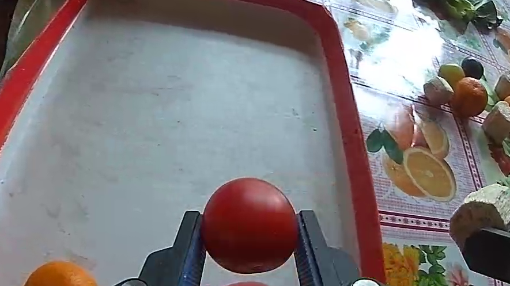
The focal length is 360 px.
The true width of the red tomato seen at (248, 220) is 1.2in.
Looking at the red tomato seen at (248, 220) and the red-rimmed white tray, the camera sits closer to the red tomato.
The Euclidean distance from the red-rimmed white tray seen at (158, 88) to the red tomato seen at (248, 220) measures 5.8in.
